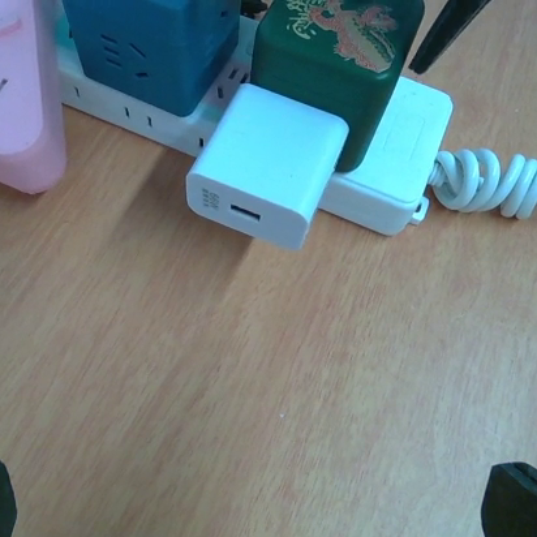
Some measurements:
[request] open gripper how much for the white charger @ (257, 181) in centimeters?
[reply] 4.8
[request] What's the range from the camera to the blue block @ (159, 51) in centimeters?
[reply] 21.0
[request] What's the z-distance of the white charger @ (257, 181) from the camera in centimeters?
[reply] 18.8
